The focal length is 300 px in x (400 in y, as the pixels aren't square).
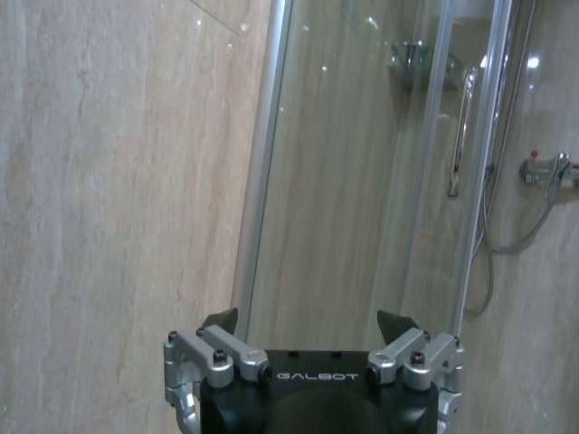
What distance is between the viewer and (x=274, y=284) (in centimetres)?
66.3

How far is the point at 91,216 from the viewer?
0.470 metres

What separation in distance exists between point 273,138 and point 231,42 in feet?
0.574

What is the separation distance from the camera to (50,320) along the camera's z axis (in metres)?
0.450

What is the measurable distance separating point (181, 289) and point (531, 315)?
1.126 metres

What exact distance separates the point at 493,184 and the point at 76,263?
125.9 centimetres

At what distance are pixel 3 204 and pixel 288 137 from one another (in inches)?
18.96

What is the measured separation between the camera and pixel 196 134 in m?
0.587

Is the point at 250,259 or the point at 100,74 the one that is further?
the point at 250,259

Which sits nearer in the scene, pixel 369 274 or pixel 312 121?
pixel 369 274

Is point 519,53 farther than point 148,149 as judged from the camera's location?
Yes

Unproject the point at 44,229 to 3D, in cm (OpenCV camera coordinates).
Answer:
(-36.7, 1.0, 42.9)

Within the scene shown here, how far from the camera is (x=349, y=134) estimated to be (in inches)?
22.69

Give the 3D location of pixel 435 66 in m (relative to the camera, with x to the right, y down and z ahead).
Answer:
(0.230, -0.189, 0.485)

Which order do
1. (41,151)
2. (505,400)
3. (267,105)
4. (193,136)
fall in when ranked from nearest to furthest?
1. (41,151)
2. (193,136)
3. (267,105)
4. (505,400)

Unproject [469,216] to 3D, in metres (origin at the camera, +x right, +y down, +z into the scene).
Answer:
(0.275, -0.004, 0.465)

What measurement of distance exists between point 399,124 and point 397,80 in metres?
0.059

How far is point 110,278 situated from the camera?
0.506m

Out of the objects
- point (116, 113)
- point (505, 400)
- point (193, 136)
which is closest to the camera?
point (116, 113)

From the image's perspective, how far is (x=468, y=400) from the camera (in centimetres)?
104.2

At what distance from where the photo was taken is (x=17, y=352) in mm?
428

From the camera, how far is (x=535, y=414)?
99.0cm

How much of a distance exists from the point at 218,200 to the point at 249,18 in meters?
0.303
